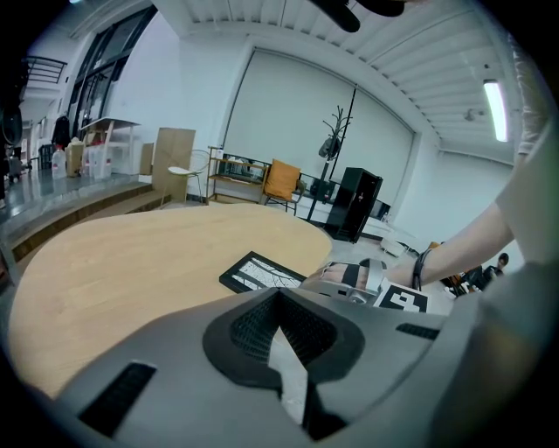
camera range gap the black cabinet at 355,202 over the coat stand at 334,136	1.2 feet
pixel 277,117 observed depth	5.2 feet
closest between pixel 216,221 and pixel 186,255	pixel 186,255
